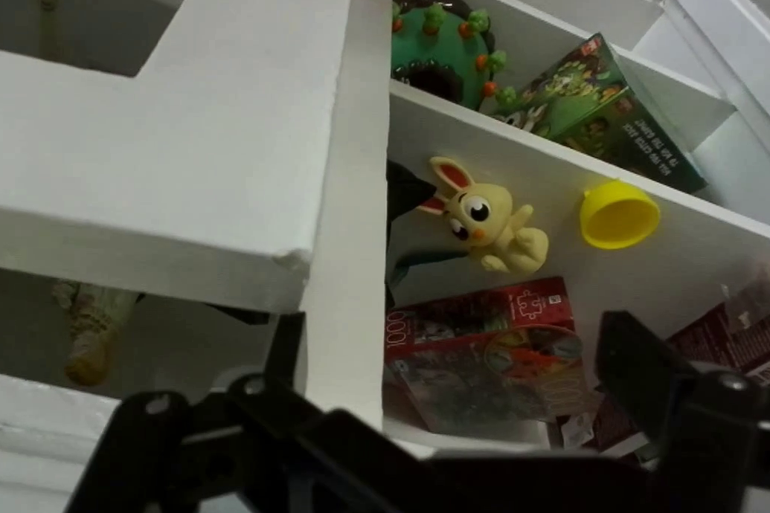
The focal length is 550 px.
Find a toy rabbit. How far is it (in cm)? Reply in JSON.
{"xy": [508, 245], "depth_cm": 46.1}
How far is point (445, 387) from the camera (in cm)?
62.9
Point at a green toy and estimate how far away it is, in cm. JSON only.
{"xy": [448, 62], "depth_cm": 62.6}
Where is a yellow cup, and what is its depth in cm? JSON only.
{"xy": [617, 210], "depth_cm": 45.2}
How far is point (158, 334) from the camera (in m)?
0.552
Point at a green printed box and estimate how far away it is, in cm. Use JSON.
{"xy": [577, 106], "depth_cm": 61.4}
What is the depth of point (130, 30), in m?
0.360
